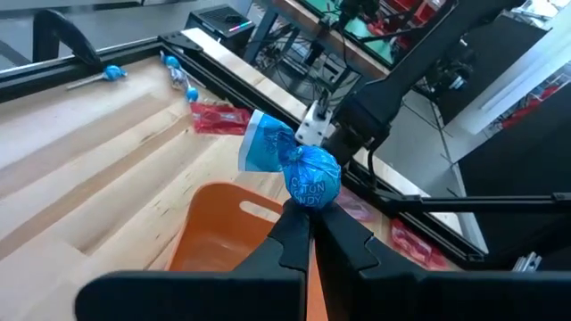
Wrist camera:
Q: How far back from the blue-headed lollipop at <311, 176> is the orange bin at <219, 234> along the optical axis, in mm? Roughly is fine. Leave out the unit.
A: 225
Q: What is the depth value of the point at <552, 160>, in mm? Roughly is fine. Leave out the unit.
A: 2440
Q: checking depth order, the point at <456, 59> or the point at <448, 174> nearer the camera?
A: point at <456, 59>
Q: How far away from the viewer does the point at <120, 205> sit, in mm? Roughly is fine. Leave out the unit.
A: 296
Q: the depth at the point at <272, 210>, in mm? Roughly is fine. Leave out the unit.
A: 307
